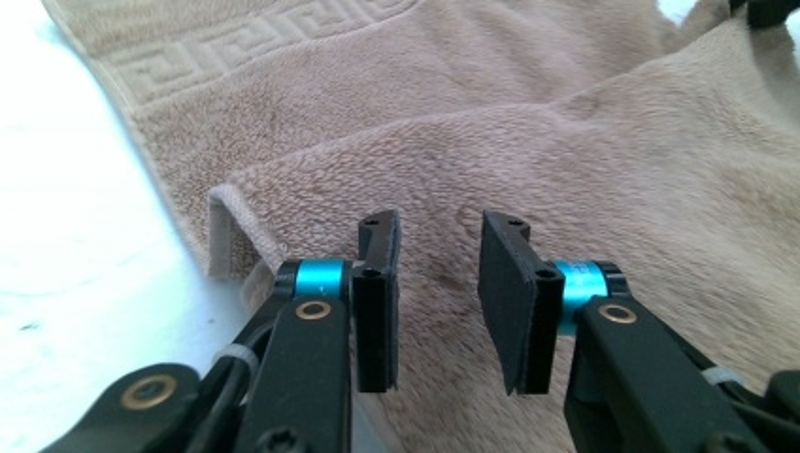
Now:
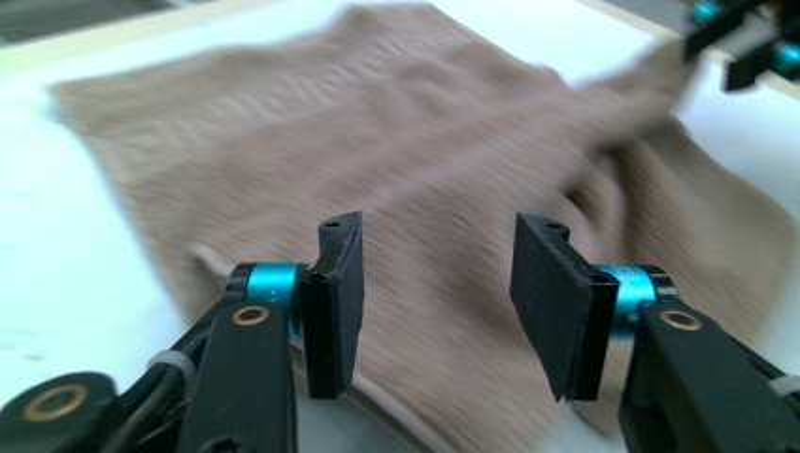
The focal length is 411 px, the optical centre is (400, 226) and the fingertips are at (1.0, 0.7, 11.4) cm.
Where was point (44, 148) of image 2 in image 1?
[43, 72]
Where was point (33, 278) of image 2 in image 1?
[33, 227]
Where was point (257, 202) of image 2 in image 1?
[291, 141]
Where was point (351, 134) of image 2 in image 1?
[404, 61]
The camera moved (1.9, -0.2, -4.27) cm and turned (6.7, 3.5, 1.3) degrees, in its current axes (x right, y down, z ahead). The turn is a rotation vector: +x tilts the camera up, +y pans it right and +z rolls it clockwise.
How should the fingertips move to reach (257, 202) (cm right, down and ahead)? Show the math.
Match in image 1: (291, 141)
Lens distortion: small
Corrected for the turn = (291, 141) rotated by (-6.7, -3.5, -1.3) degrees = (264, 192)
Disparity in y = 192 - 202 = -10 px
Pixels from centre = 192 - 226 = -34 px
Depth = (focal length * move down - pixels from centre * move ahead) / disparity = (411 * (-0.2) - (-34) * (-4.27)) / (-10) = (-82.2 - 145.18) / (-10) = -227.38 / (-10) = 22.7 cm
Right of the camera = (x - centre x) * depth / focal length = (257 - 400) * 22.7 / 411 = -7.9 cm
Down from the camera = (y - centre y) * depth / focal length = (202 - 226) * 22.7 / 411 = -1.3 cm
From the fingertips = (right, down, depth) - fingertips = (-7.9, -1.3, 22.7) - (1.0, 0.7, 11.4) = (-8.9, -2.0, 11.3) cm
Would the fingertips close on that exact spot? no
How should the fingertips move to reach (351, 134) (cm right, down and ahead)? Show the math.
Match in image 1: (404, 61)
Lens distortion: small
Corrected for the turn = (404, 61) rotated by (-6.7, -3.5, -1.3) degrees = (376, 115)
Disparity in x = 376 - 351 = 25 px
Pixels from centre = 376 - 400 = -24 px
Depth = (focal length * move right - pixels from centre * move ahead) / disparity = (411 * 1.9 - (-24) * (-4.27)) / 25 = (780.9 - 102.48) / 25 = 678.42 / 25 = 27.1 cm
Right of the camera = (x - centre x) * depth / focal length = (351 - 400) * 27.1 / 411 = -3.2 cm
Down from the camera = (y - centre y) * depth / focal length = (134 - 226) * 27.1 / 411 = -6.1 cm
From the fingertips = (right, down, depth) - fingertips = (-3.2, -6.1, 27.1) - (1.0, 0.7, 11.4) = (-4.2, -6.8, 15.7) cm
Would the fingertips close on that exact spot? no
